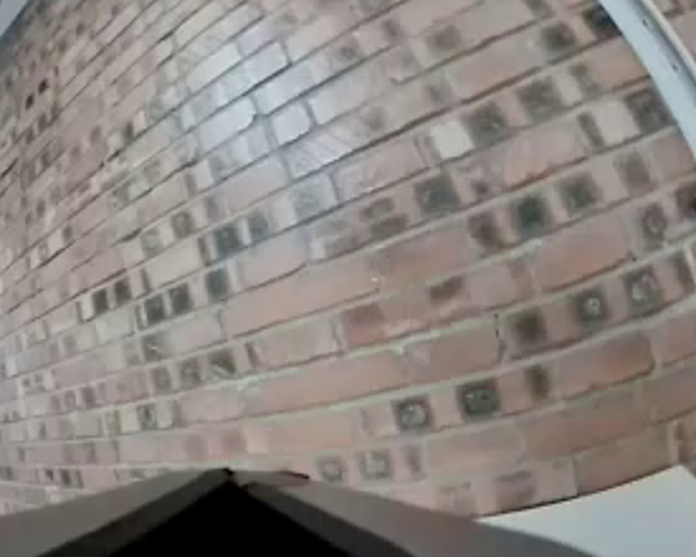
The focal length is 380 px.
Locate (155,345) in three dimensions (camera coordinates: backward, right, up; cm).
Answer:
(-59.9, -32.9, -12.0)

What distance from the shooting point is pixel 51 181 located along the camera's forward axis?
71.6 cm

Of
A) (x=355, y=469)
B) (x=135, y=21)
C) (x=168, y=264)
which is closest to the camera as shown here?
(x=355, y=469)

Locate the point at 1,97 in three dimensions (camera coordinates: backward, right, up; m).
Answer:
(-0.842, -1.093, 0.627)

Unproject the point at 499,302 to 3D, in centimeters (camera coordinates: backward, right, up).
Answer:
(-46.0, 17.9, -2.8)

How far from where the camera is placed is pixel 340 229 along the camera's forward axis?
1.693 feet

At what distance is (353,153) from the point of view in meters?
0.52

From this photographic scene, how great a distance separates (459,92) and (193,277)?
0.47 metres

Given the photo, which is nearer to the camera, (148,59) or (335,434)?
(335,434)

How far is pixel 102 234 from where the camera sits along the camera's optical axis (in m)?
0.65

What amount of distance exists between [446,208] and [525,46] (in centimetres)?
23.7

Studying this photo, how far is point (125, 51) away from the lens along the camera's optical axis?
2.165 ft

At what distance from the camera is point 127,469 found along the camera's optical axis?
0.61 m

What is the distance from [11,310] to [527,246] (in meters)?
1.15

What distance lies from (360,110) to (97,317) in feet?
2.03

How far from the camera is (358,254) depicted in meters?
0.51

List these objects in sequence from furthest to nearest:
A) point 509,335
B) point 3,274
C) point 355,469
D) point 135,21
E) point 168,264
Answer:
point 3,274 → point 135,21 → point 168,264 → point 355,469 → point 509,335

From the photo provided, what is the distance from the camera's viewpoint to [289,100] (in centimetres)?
54.4

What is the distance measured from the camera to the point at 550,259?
0.45m

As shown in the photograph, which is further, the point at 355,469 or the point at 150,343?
the point at 150,343

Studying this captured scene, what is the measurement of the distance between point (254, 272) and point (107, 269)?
341 mm

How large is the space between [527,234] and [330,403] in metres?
0.32

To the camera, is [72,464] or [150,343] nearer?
[150,343]
